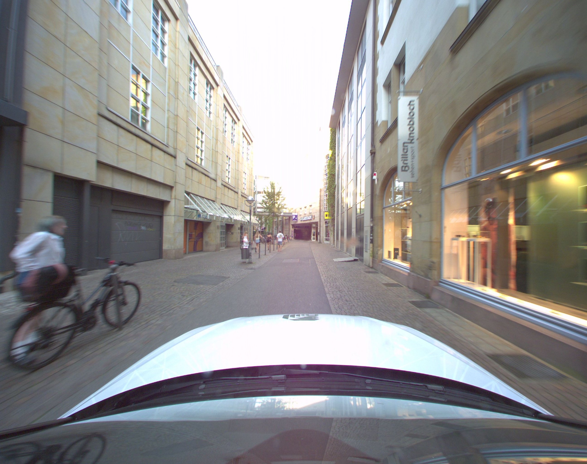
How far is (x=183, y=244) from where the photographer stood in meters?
12.6

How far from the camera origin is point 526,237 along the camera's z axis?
3.49 m

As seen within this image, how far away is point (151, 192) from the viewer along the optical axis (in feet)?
33.9

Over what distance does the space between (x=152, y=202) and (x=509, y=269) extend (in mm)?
13297

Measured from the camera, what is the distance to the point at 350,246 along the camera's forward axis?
47.5 feet

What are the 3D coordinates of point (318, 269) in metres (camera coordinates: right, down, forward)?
(0.86, 1.57, 8.98)

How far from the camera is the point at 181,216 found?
40.6 feet

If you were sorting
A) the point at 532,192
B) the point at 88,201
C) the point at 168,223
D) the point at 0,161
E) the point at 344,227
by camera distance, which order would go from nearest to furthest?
1. the point at 532,192
2. the point at 0,161
3. the point at 88,201
4. the point at 168,223
5. the point at 344,227

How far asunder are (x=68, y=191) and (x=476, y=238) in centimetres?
1094

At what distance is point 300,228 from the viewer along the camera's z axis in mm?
47079

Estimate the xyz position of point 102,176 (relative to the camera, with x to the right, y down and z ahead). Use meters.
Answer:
(-6.98, -1.91, 7.87)

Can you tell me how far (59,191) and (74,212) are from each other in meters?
0.73

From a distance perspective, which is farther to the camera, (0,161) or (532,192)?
(0,161)

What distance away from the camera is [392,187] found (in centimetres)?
895

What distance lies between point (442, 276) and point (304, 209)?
34762mm

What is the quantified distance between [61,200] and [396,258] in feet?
35.9

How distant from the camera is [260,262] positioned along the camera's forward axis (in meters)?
12.2

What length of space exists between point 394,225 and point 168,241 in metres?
11.3

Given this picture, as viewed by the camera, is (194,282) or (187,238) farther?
(187,238)

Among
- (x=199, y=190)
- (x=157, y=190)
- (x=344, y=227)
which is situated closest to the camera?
(x=157, y=190)

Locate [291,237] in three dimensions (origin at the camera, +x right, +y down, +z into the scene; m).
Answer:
(-1.17, 1.24, 43.52)

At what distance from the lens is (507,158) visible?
4.46 m

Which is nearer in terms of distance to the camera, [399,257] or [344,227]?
[399,257]
